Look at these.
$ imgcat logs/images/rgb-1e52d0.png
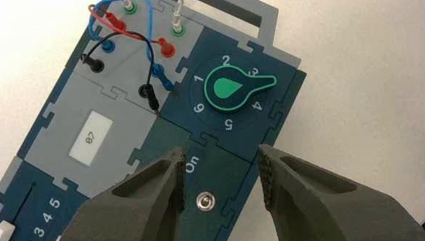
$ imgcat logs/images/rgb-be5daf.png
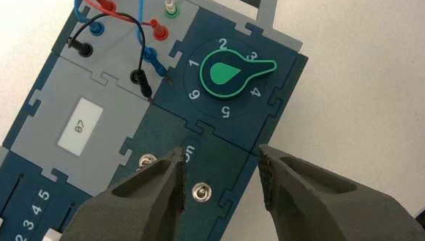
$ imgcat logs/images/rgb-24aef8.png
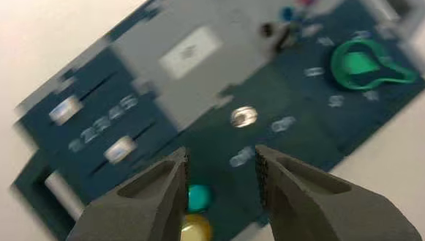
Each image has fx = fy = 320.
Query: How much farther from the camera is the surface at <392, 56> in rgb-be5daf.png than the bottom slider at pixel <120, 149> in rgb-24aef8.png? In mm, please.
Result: 100 mm.
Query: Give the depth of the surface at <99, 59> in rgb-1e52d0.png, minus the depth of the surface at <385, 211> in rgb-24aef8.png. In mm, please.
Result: 233 mm.
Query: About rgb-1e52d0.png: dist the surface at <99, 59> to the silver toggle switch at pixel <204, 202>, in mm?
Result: 174 mm.
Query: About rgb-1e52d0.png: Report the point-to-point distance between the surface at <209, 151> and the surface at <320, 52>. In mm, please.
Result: 198 mm.
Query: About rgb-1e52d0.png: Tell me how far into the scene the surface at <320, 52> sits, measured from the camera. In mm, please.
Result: 391 mm.
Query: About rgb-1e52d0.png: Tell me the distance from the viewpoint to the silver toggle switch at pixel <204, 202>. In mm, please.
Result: 294 mm.
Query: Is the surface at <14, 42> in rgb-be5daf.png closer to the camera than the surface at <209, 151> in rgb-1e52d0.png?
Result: No.
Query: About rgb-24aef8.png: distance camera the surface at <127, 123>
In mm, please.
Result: 276 mm.
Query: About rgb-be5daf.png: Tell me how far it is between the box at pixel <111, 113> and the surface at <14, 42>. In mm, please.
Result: 204 mm.
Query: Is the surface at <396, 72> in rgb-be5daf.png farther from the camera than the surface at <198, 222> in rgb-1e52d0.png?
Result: Yes.
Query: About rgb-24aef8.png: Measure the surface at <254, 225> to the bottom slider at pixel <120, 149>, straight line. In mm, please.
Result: 134 mm.
